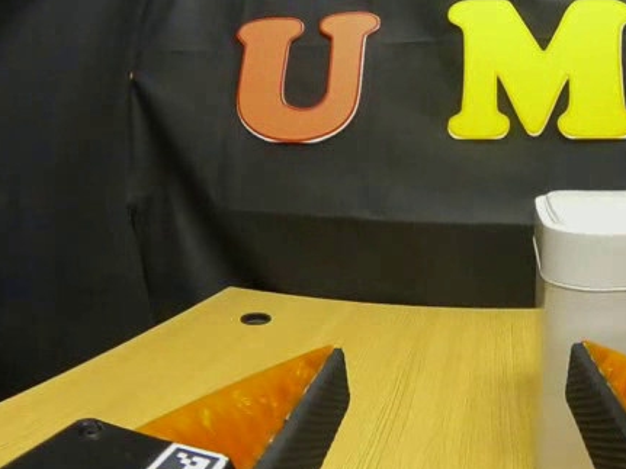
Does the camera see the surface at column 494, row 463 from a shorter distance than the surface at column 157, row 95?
Yep.
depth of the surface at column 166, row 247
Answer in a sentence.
I'd estimate 100.0 centimetres.
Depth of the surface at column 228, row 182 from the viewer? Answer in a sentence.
The camera is 91.2 centimetres from the surface at column 228, row 182.
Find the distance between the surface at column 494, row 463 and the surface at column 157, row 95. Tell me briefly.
~94.2 centimetres
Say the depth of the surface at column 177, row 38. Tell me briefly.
Close to 91.2 centimetres.
